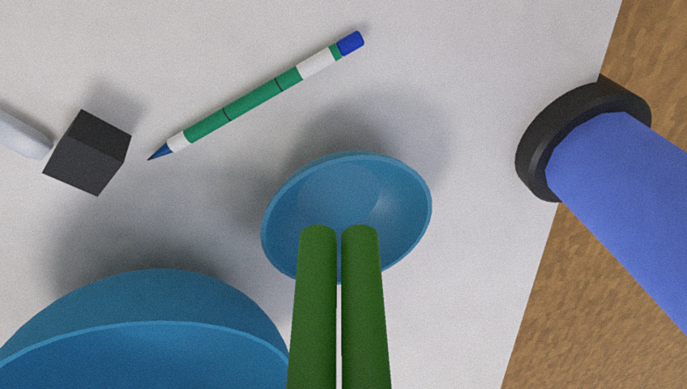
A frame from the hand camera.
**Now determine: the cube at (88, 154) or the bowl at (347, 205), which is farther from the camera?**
bowl

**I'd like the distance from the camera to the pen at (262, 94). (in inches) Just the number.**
8.4

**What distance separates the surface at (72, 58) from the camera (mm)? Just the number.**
191

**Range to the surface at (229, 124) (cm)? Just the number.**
23.0

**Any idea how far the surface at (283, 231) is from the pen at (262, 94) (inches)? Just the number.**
3.7

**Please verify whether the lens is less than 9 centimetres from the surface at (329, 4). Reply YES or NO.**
NO

